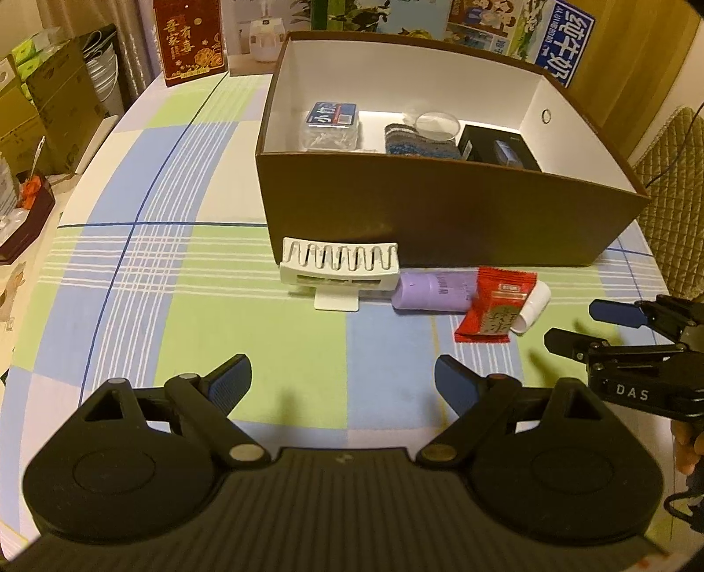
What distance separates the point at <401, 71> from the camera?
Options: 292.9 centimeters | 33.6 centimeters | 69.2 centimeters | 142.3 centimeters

33.6 centimeters

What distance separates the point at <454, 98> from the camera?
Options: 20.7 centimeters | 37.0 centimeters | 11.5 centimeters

37.0 centimeters

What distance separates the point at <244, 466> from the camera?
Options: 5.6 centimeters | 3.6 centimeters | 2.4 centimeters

5.6 centimeters

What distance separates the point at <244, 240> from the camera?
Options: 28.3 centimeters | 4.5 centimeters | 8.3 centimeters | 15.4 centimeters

28.3 centimeters

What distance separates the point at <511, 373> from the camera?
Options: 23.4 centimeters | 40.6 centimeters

23.4 centimeters

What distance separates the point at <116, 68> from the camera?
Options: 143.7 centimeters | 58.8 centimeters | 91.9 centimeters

91.9 centimeters

